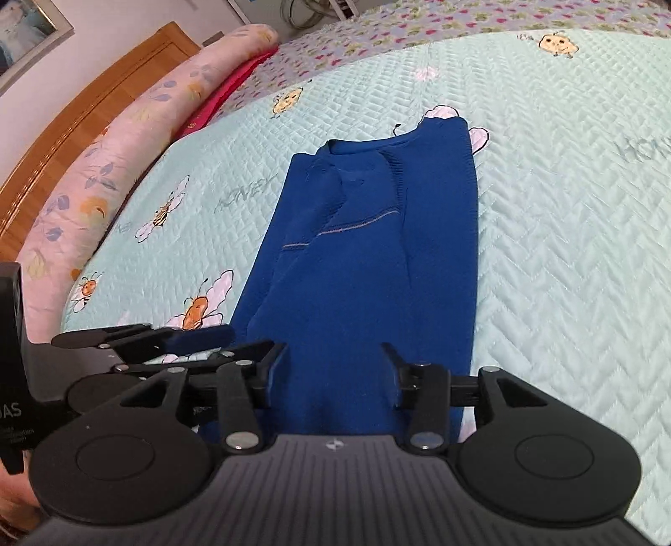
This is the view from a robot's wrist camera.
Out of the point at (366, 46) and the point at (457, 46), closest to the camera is the point at (457, 46).
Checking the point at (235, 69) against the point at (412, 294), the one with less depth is the point at (412, 294).
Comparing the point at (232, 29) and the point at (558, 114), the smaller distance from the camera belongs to the point at (558, 114).
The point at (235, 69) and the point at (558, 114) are 1.314m apart.
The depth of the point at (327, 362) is 0.223m.
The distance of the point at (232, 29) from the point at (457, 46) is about 2.152m.
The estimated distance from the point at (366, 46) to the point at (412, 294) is 0.751m.
